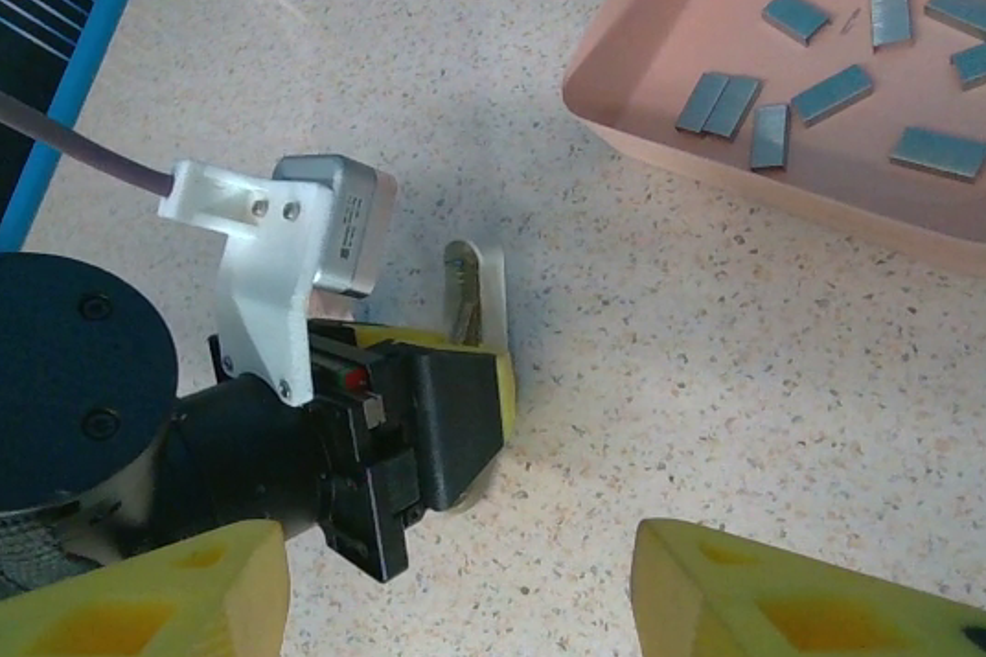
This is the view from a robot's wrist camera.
Prompt: How far should I advance the hand so its fingertips are level with the staples?
a) 21.3 centimetres
b) 44.3 centimetres
Response: a

Prompt: How far should I advance the hand so its fingertips are level with the pink tray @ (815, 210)?
a) 26.7 centimetres
b) 16.8 centimetres
Response: b

Prompt: Please say if the pink tray is on the left or right of the tool.
a) right
b) left
Response: a

Prompt: What translation, sideways and vertical only, points the jaws at the staples?
a) right: 14.5 centimetres, then up: 1.7 centimetres
b) left: 14.5 centimetres, then up: 1.7 centimetres
Response: a

